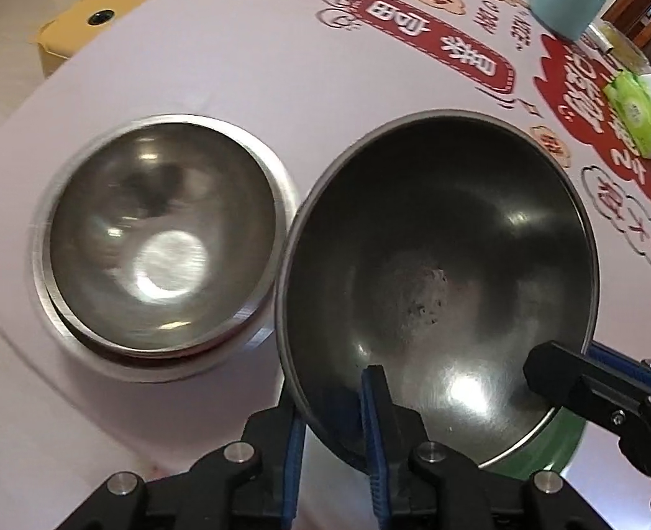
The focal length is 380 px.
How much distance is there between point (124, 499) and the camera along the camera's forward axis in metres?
0.058

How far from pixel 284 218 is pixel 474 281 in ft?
0.336

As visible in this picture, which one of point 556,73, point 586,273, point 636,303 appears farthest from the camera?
point 556,73

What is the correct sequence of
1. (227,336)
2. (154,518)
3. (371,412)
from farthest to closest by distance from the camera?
1. (227,336)
2. (371,412)
3. (154,518)

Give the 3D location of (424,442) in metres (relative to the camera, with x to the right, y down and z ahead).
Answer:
(0.023, 0.040, 0.078)

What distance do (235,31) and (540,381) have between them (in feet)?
1.220

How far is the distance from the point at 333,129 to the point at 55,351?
25.9cm

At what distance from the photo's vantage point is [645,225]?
36.3cm

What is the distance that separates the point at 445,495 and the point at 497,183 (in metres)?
0.103

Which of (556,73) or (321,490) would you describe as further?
(556,73)

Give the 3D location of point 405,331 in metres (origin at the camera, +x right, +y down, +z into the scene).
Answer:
(0.030, 0.024, 0.137)

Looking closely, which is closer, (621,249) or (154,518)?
(154,518)

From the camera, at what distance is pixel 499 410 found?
0.124 meters

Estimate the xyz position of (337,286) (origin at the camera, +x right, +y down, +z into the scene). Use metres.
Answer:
(0.004, 0.007, 0.124)

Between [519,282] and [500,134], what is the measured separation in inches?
2.27

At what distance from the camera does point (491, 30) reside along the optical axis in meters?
0.422

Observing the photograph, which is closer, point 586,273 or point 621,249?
point 586,273

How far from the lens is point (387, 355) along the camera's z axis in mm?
134

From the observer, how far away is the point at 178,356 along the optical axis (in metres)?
0.160

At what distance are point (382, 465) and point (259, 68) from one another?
1.055 ft

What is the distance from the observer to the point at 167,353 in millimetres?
160

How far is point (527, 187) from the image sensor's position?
119 mm

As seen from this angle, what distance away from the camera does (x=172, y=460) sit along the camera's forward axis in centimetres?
18.9
